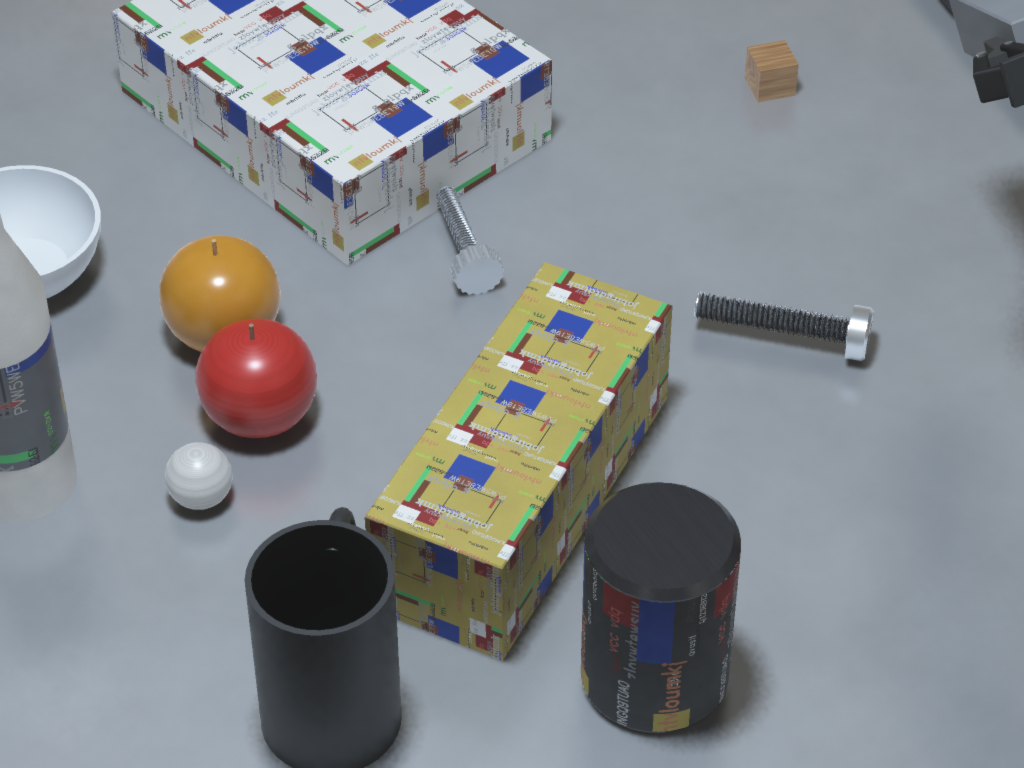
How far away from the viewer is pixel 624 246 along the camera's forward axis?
1.55 meters

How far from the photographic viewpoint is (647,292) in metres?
1.52

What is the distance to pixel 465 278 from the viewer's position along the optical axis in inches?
59.40

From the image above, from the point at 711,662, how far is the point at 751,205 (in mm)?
384

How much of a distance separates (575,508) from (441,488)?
8.4 centimetres

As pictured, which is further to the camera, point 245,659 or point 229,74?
point 229,74

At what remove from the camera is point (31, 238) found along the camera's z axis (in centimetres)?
154.7

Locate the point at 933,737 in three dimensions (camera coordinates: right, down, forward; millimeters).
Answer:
(207, 174, 1305)

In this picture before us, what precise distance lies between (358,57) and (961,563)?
47.2 centimetres

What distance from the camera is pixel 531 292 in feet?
4.65

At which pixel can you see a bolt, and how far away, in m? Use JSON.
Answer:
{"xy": [791, 321], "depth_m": 1.479}

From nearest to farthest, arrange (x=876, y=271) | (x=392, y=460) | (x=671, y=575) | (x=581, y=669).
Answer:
1. (x=671, y=575)
2. (x=581, y=669)
3. (x=392, y=460)
4. (x=876, y=271)

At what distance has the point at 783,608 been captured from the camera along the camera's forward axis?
1361mm

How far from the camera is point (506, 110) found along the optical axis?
156.4cm

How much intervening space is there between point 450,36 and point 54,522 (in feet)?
1.28

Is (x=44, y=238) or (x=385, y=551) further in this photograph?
(x=44, y=238)

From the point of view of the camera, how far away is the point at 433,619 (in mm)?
1340

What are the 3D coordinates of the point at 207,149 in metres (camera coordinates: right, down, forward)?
(-0.183, -0.141, 1.597)
